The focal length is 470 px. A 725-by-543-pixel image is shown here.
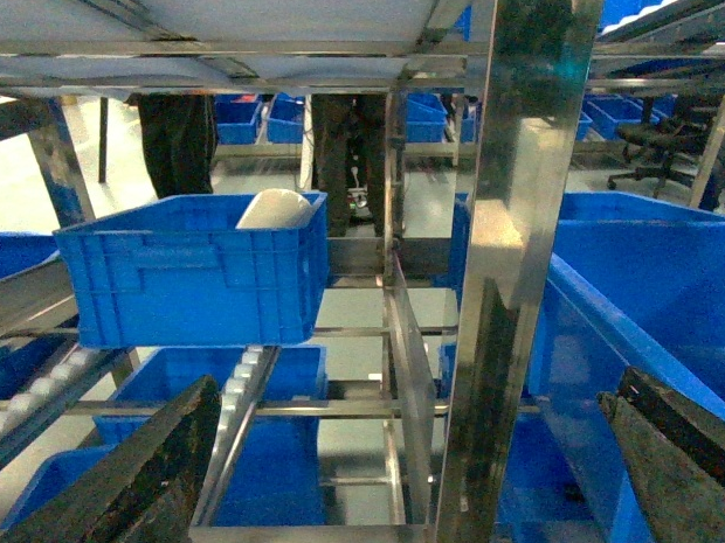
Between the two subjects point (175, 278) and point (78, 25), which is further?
point (175, 278)

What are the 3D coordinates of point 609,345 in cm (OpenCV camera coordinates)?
(16.0, 4.8, 30.0)

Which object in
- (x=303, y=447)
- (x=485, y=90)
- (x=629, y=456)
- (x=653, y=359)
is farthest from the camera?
(x=303, y=447)

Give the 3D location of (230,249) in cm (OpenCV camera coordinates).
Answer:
(-16.4, -2.7, 60.0)

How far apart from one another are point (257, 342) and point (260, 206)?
1.110ft

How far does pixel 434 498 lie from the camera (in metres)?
0.30

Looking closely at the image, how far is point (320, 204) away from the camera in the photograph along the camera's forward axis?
83.0 cm

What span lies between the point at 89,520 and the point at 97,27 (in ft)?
1.22

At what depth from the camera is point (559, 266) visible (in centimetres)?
41.0

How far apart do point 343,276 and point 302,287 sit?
339 millimetres

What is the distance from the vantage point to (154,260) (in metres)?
0.60

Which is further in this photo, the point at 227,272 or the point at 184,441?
the point at 227,272

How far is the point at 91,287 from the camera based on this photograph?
618 millimetres

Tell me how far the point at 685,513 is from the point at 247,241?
0.56 m

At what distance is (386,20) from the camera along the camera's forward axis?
1.067ft

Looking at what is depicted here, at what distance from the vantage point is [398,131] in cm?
92.1

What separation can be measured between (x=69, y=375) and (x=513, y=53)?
62.1cm

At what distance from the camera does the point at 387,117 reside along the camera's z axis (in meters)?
0.92

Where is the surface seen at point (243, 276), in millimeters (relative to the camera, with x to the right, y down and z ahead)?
(-152, 7, 614)

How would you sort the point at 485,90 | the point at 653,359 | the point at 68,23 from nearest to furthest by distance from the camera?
1. the point at 485,90
2. the point at 653,359
3. the point at 68,23

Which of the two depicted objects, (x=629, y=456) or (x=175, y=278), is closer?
(x=629, y=456)

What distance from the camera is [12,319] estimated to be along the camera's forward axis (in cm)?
76.2

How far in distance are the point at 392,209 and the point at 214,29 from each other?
668 millimetres
